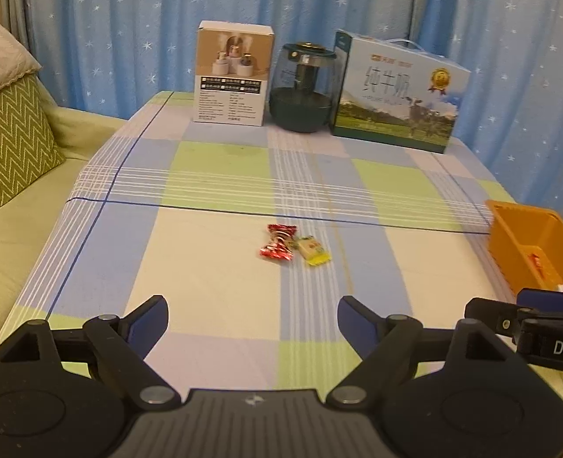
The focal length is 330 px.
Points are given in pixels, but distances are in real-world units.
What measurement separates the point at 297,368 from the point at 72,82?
1308 millimetres

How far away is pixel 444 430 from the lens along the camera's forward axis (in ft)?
0.155

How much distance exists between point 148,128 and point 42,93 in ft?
2.717

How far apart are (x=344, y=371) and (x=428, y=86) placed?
0.554m

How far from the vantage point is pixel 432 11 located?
0.654 meters

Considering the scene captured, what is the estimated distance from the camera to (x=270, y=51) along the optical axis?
1.686ft

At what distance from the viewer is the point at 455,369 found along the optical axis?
0.215 ft

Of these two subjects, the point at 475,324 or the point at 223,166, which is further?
the point at 223,166

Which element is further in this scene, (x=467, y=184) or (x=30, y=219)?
(x=30, y=219)

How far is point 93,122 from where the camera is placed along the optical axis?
948mm

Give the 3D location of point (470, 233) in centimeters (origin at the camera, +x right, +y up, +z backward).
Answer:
(29.8, -0.9, -45.5)

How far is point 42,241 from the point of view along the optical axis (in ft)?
2.354

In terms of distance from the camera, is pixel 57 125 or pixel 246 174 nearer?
pixel 246 174

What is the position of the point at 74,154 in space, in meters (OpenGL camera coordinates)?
(-0.741, 0.269, -0.997)

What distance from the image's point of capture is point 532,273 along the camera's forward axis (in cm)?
31.2

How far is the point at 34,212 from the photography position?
77.5 centimetres

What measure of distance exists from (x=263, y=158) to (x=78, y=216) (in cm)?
29.0
